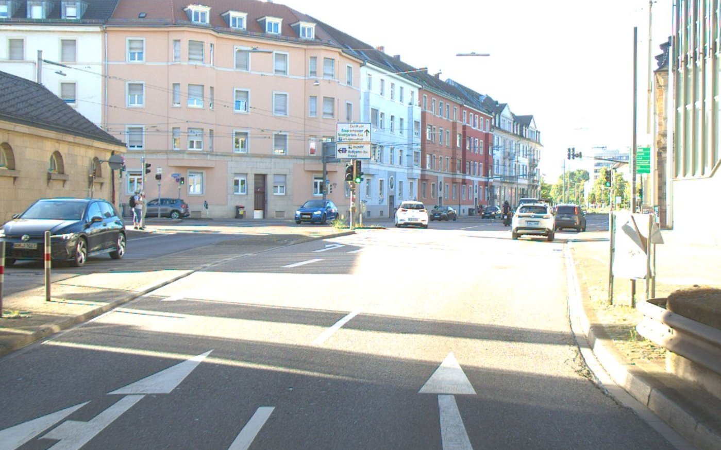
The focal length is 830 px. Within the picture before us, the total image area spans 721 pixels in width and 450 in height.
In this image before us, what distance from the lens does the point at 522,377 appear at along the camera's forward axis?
720 centimetres

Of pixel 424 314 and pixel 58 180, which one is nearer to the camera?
pixel 424 314

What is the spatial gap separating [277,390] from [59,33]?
222 ft

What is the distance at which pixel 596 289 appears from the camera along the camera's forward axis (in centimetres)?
1342

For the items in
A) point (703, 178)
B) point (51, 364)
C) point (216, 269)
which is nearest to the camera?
point (51, 364)

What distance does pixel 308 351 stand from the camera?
8.41 meters

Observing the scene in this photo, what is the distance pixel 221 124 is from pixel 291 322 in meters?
61.4

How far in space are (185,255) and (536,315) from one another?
1294cm

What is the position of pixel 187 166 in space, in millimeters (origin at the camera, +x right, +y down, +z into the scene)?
(-14058, -4611, 68697)

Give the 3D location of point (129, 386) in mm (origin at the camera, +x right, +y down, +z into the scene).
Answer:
(-1879, 1257, 6939)

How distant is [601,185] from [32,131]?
26362mm

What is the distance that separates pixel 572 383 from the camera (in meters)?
6.93

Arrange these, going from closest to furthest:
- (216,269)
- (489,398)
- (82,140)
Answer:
(489,398) → (216,269) → (82,140)

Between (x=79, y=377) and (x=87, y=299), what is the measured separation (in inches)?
216

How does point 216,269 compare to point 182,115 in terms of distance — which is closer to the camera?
point 216,269

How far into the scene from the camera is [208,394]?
666 centimetres

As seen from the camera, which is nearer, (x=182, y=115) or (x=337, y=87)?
(x=182, y=115)

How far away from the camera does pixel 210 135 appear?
69.0m

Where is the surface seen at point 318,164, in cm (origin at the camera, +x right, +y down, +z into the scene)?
(-373, -514, 7454)

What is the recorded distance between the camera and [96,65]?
6797 centimetres

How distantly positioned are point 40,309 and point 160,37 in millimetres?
59482

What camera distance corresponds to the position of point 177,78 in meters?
67.6

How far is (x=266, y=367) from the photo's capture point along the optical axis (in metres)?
7.59
